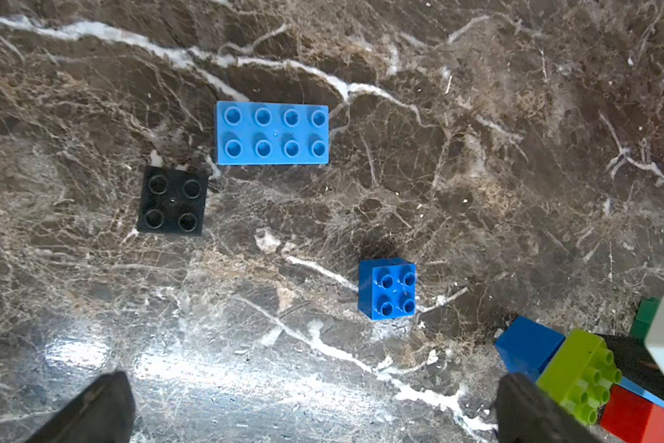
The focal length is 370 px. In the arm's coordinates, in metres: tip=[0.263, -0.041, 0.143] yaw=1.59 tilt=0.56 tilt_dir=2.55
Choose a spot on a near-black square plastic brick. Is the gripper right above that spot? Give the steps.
Near-black square plastic brick: at (175, 190)
Spot straight below the gripper: (232, 268)
Gap right in the picture ≈ -0.031 m
Gap up in the picture ≈ 0.045 m
Picture right, in the arm's axes = (cos(yaw), sin(yaw)) = (cos(1.59), sin(1.59)) = (-0.019, 1.000)
Picture up, in the arm's axes = (-sin(yaw), cos(yaw)) = (-1.000, -0.019)
Move = gap right × picture right + gap up × picture up = -0.031 × (-0.019, 1.000) + 0.045 × (-1.000, -0.019) = (-0.044, -0.032) m
Goal = tip + move = (0.263, -0.041) + (-0.044, -0.032) = (0.219, -0.073) m
Distance to move = √((-0.044)² + (-0.032)²) = 0.054 m
Lined up (within 0.02 m)? 0.054 ≥ 0.02, so no
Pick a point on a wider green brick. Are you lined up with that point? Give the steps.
Wider green brick: at (579, 375)
Spot straight below the gripper: (232, 268)
Gap right in the picture ≈ 0.207 m
Gap up in the picture ≈ -0.067 m
Picture right, in the arm's axes = (cos(yaw), sin(yaw)) = (cos(1.59), sin(1.59)) = (-0.019, 1.000)
Picture up, in the arm's axes = (-sin(yaw), cos(yaw)) = (-1.000, -0.019)
Move = gap right × picture right + gap up × picture up = 0.207 × (-0.019, 1.000) + (-0.067) × (-1.000, -0.019) = (0.063, 0.208) m
Goal = tip + move = (0.263, -0.041) + (0.063, 0.208) = (0.326, 0.167) m
Distance to move = √(0.063² + 0.208²) = 0.217 m
Lined up (within 0.02 m)? 0.217 ≥ 0.02, so no
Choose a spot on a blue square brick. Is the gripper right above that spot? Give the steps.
Blue square brick: at (527, 345)
Spot straight below the gripper: (232, 268)
Gap right in the picture ≈ 0.212 m
Gap up in the picture ≈ -0.067 m
Picture right, in the arm's axes = (cos(yaw), sin(yaw)) = (cos(1.59), sin(1.59)) = (-0.019, 1.000)
Picture up, in the arm's axes = (-sin(yaw), cos(yaw)) = (-1.000, -0.019)
Move = gap right × picture right + gap up × picture up = 0.212 × (-0.019, 1.000) + (-0.067) × (-1.000, -0.019) = (0.063, 0.213) m
Goal = tip + move = (0.263, -0.041) + (0.063, 0.213) = (0.326, 0.172) m
Distance to move = √(0.063² + 0.213²) = 0.222 m
Lined up (within 0.02 m)? 0.222 ≥ 0.02, so no
